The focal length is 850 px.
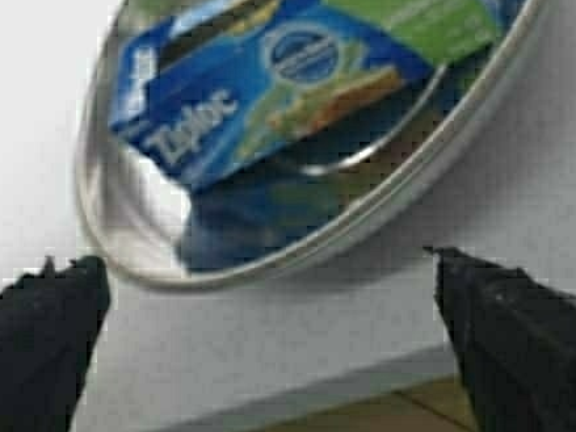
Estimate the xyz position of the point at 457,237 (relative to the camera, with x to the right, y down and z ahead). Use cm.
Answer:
(5.9, 0.7, 29.4)

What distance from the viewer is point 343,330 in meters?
0.314

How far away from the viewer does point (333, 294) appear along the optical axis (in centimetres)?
32.4

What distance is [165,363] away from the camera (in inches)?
14.98

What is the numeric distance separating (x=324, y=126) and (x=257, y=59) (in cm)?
4.8

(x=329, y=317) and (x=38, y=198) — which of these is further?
(x=38, y=198)

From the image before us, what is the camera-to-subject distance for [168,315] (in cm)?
39.2

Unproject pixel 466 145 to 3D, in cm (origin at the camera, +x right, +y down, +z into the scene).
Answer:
(5.9, -2.3, 27.8)

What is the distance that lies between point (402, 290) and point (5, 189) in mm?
359

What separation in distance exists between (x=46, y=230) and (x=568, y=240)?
33.9 centimetres

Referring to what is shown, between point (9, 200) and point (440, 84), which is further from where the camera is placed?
point (9, 200)

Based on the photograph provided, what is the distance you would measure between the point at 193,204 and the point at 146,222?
0.023 m

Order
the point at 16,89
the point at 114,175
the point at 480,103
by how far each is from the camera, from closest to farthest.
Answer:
the point at 480,103, the point at 114,175, the point at 16,89

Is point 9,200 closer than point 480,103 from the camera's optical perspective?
No

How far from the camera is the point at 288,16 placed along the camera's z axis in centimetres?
32.4

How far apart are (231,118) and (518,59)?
0.137m

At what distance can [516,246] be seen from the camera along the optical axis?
27.5 centimetres

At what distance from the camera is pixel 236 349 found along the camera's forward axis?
351 mm

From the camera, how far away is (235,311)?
36.0cm

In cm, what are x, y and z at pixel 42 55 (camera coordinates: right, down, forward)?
(-17.9, -11.7, 61.8)

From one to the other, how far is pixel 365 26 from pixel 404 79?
0.031m

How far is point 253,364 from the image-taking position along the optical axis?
0.342m

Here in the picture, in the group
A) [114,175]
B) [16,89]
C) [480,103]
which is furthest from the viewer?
[16,89]
